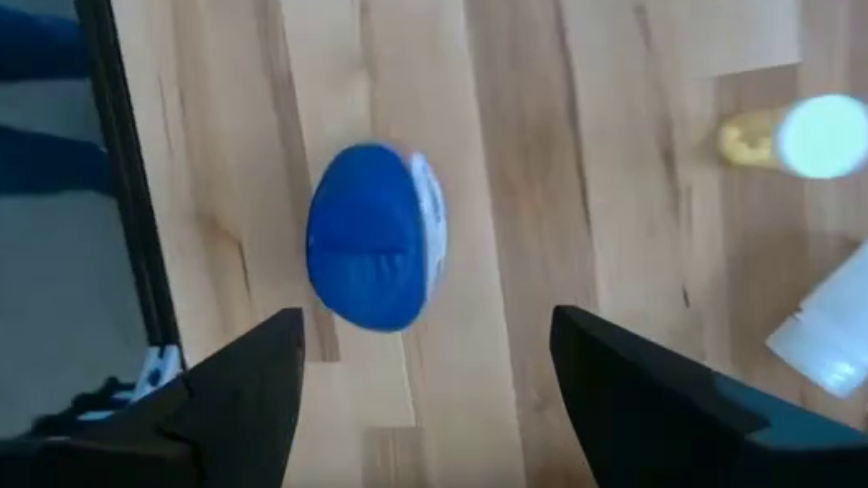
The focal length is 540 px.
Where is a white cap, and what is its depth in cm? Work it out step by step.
Location: (827, 131)
Endpoints: (826, 96), (826, 177)
Apparent span = 177 - 96 = 81 px
Physical span ~ 2.5 cm
Depth = focal length * physical span / apparent span = 540 * 2.5 / 81 = 16.7 cm
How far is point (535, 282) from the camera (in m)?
0.259
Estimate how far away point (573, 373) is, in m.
0.096
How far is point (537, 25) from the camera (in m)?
0.239
